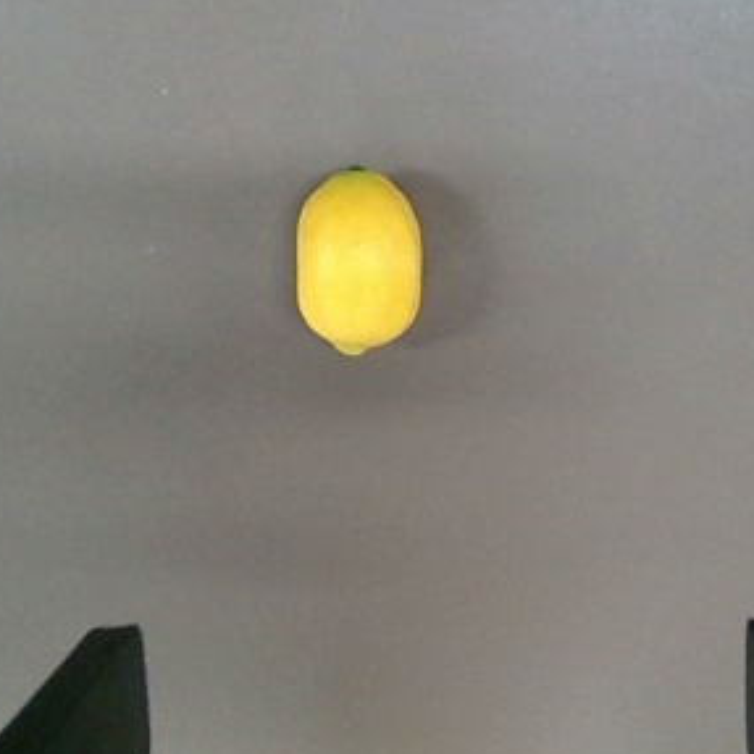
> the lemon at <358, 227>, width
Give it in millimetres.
57 millimetres
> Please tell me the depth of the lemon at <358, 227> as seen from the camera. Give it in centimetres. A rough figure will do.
46 centimetres
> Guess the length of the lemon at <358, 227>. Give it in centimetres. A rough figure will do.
9 centimetres
